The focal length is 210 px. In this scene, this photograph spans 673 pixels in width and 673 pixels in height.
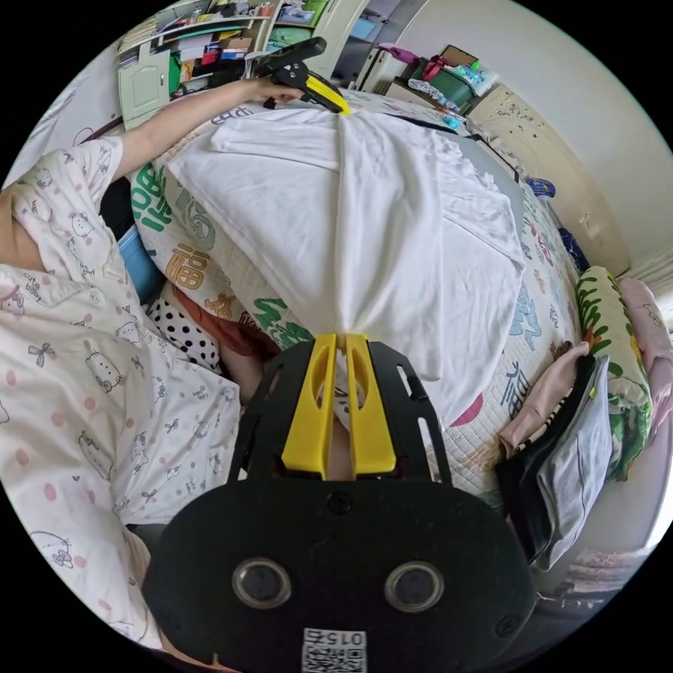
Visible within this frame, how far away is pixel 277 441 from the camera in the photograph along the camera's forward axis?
0.213ft

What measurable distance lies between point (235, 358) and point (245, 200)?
1.476ft

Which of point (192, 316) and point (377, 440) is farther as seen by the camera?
point (192, 316)

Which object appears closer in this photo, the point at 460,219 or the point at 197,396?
the point at 460,219

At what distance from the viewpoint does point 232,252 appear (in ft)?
0.971

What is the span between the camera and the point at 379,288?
231 millimetres

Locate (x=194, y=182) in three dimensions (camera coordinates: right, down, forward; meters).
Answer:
(-0.209, -0.227, 0.221)

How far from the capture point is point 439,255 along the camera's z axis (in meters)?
0.282

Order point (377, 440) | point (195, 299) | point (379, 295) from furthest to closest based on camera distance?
point (195, 299) > point (379, 295) > point (377, 440)

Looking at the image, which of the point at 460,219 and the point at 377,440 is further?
the point at 460,219

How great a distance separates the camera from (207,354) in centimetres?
50.5

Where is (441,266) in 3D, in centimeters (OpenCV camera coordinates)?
(15.1, -10.3, 27.6)

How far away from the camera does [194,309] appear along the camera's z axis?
1.471 ft

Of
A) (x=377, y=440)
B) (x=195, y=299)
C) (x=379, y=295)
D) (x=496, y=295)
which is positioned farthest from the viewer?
(x=195, y=299)

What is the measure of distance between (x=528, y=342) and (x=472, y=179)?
0.496m

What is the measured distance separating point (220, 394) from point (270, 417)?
53.5 centimetres

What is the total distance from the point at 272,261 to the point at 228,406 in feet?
1.526

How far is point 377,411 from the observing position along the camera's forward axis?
75mm

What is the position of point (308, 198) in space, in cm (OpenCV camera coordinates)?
(-3.7, -17.8, 23.9)

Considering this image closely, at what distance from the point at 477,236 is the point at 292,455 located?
0.473 meters

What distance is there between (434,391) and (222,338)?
1.609 ft

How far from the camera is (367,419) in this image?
0.072 metres

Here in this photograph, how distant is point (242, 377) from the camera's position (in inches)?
22.99
